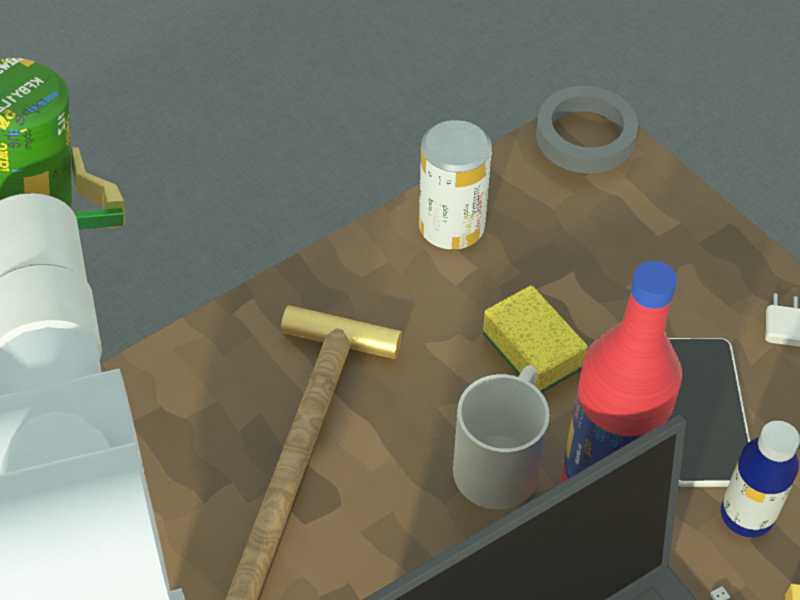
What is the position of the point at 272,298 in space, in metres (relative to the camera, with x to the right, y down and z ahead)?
(-0.123, -0.001, 1.347)

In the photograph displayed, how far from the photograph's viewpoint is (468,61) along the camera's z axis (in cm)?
251.3

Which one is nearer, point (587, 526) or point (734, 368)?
point (587, 526)

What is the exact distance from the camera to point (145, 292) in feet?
7.193

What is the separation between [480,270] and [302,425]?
0.842 feet

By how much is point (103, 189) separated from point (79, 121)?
5.021 feet

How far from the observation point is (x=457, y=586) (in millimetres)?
989

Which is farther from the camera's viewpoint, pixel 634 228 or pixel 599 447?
pixel 634 228

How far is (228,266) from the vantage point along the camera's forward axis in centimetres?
222.5

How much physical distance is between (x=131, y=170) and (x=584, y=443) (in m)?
1.406

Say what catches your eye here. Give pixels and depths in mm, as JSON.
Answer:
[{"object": "phone", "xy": [709, 411], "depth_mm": 1264}]

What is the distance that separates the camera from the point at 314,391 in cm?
125.2

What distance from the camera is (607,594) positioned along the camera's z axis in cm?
113.5

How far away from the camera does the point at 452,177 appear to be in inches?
51.01

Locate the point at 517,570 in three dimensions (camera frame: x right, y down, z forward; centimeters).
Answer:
(8.6, 19.8, 102.4)

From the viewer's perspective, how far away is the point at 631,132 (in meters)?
1.451

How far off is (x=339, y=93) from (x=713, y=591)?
1.482 metres

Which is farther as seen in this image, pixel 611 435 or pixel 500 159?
pixel 500 159
